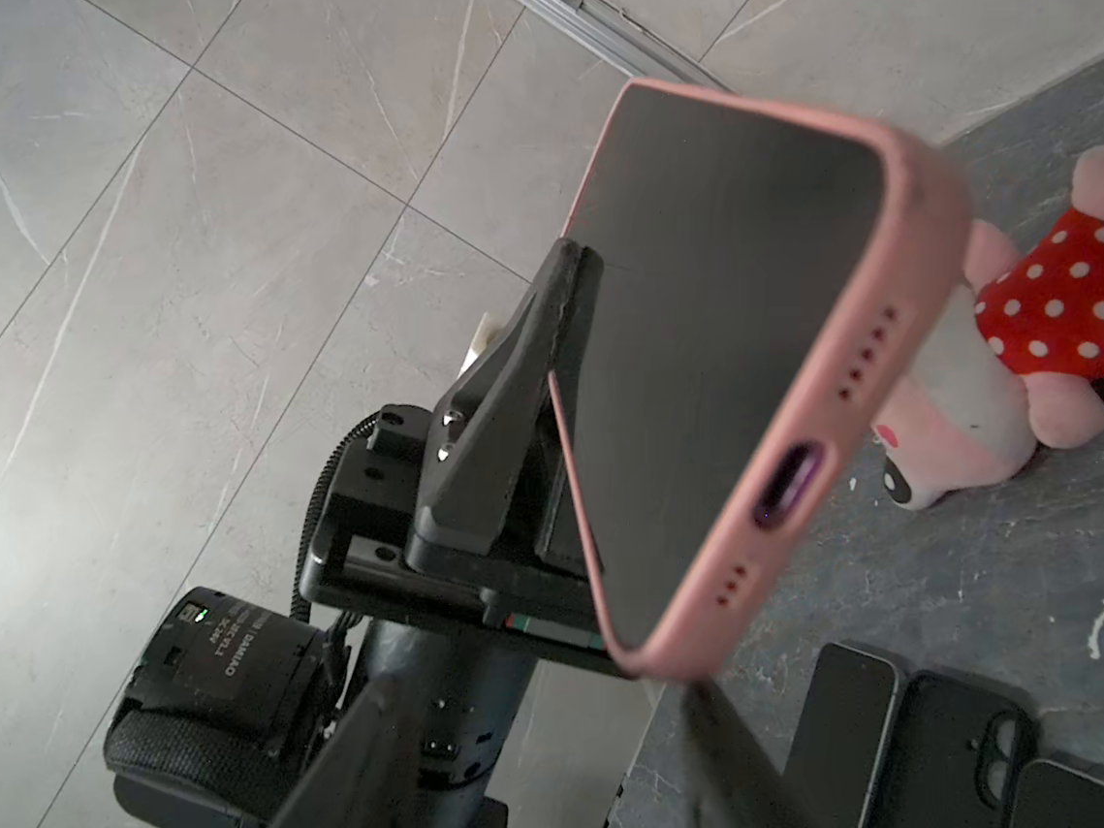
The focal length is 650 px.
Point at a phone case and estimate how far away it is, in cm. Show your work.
Position in the image: (962, 729)
Endpoints: (881, 783), (1006, 818)
Span in pixels = √((1006 - 881)² + (818 - 783)²) = 130 px
Physical span ≈ 6.4 cm
Depth = focal length × physical span / span in pixels = 650 × 6.4 / 130 = 32.0 cm
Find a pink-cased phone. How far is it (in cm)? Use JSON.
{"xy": [903, 276], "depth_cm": 6.4}
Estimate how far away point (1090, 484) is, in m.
0.33
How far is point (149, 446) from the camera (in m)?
0.60
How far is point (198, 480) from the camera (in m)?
0.60
